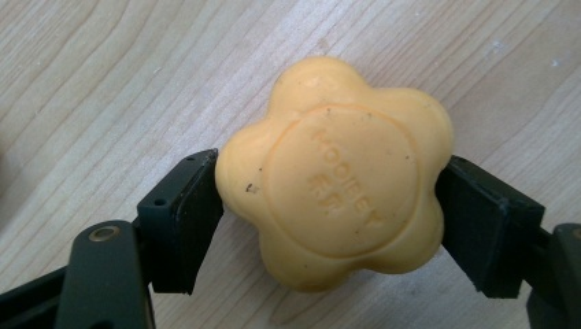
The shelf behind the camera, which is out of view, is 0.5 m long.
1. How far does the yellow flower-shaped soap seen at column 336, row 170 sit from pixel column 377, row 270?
2.5 cm
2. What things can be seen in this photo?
Yellow-orange object, black gripper, wooden surface
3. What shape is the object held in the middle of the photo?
It is shaped like a flower with five rounded petals.
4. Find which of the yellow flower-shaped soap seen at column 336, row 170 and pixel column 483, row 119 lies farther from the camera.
pixel column 483, row 119
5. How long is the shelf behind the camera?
0.5 m
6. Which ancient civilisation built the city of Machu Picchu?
Machu Picchu was built by the Inca.
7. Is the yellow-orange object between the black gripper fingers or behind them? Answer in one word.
Between
